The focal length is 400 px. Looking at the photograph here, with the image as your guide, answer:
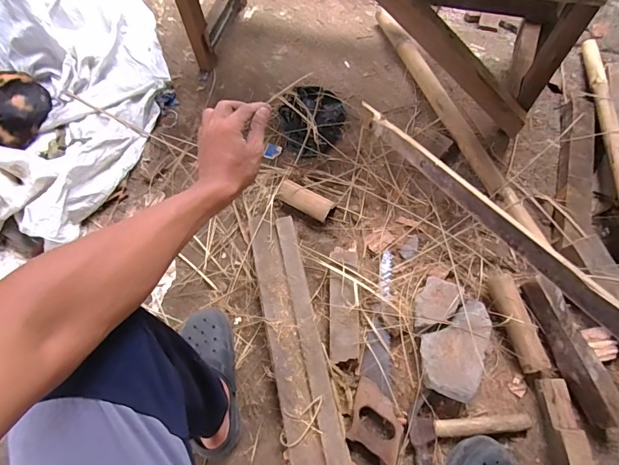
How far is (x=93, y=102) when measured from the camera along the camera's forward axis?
1.165 m

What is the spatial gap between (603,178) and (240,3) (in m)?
1.122

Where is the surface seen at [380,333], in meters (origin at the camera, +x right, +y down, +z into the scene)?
(0.144, 0.205, 0.815)

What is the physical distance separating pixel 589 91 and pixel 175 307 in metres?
1.186

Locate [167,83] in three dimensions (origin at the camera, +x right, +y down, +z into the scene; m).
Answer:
(-0.402, -0.422, 1.140)

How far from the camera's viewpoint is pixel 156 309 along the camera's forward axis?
0.907 meters

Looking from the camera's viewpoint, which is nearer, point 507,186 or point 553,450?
point 553,450

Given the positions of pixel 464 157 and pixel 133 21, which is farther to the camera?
pixel 133 21

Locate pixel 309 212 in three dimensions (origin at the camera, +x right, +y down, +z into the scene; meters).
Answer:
(0.001, -0.046, 0.922)

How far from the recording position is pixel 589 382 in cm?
71.0

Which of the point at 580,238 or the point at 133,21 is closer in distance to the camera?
the point at 580,238

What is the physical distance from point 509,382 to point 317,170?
24.10 inches

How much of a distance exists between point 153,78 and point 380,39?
0.664 metres

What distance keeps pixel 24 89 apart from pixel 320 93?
776 mm

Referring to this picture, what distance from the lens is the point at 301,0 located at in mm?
1304

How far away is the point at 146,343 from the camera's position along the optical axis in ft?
1.217

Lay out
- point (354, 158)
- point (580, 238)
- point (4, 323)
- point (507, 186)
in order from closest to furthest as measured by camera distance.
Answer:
point (4, 323) < point (580, 238) < point (507, 186) < point (354, 158)

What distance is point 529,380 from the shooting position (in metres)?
0.760

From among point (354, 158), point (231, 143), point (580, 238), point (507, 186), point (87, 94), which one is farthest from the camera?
point (87, 94)

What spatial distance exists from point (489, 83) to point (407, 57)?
31.2cm

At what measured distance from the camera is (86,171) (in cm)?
97.3

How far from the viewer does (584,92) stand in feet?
3.510

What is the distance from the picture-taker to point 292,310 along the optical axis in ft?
2.684
